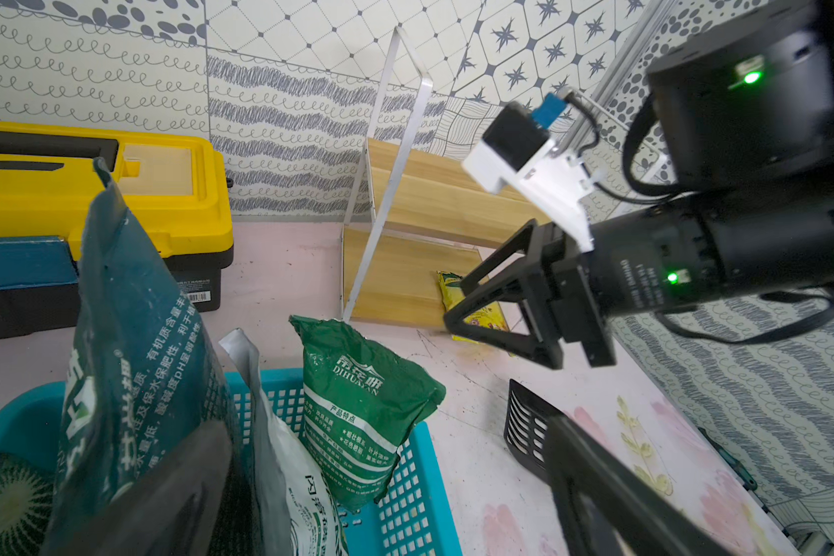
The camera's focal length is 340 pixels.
- the blue basket at [407, 525] axial distance ahead of gripper: 0.112 m.
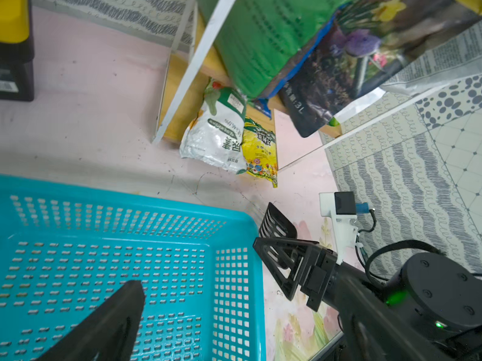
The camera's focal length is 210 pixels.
- the tall dark green plastic bag at [267, 37] axial distance ahead of gripper: 0.168 m.
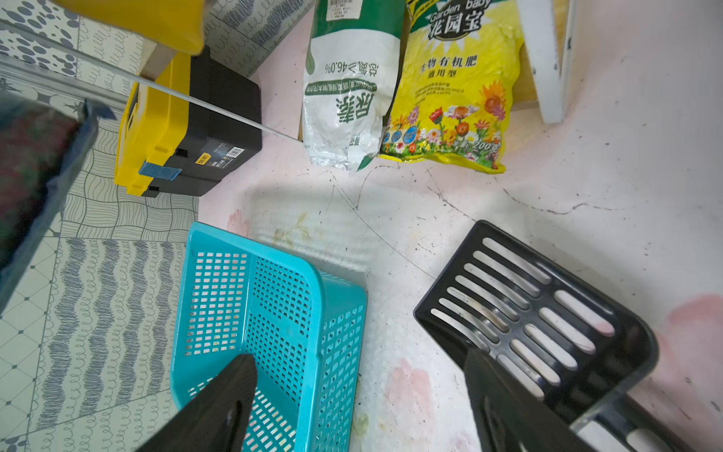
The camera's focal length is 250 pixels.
- the yellow fertilizer bag at [448, 124] axial distance ahead of gripper: 0.124 m.
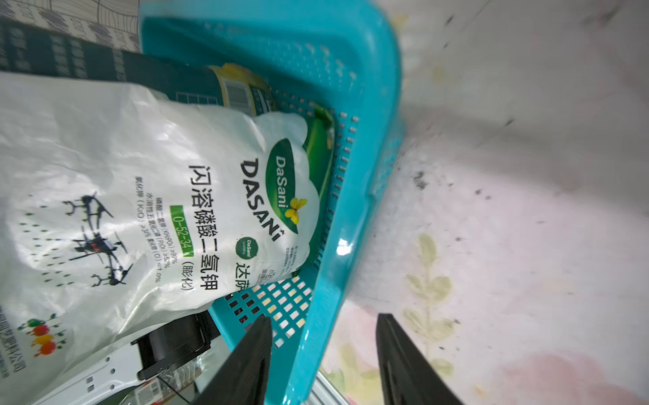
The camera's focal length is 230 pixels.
- the white bag at [143, 224] axial distance ahead of gripper: 0.071 m.
